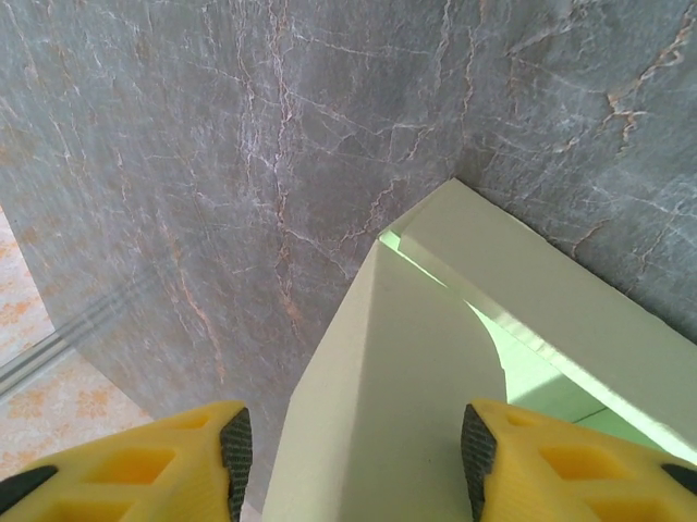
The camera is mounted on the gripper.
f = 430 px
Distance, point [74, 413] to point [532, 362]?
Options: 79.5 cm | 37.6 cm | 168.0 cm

79.5 cm

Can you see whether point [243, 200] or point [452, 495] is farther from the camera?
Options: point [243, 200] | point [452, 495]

point [243, 200]

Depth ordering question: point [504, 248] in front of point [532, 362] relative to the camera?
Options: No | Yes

Yes

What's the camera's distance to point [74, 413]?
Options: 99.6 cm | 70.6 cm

70.6 cm

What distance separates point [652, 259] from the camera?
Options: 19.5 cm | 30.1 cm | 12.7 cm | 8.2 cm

12.7 cm

